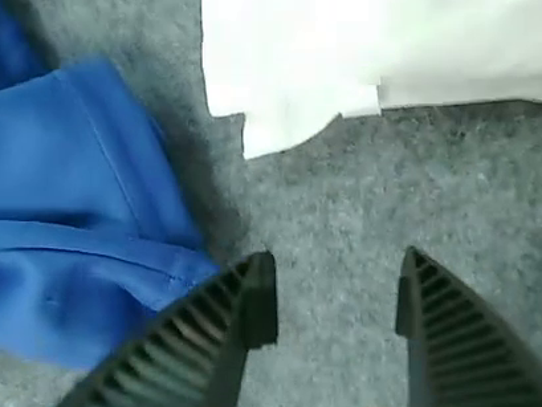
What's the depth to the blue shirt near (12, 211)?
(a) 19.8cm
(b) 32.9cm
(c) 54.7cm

a

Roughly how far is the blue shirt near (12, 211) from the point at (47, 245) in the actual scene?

1.7cm.

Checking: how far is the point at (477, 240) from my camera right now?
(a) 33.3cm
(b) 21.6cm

b

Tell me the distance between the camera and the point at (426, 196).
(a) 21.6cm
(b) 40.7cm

a

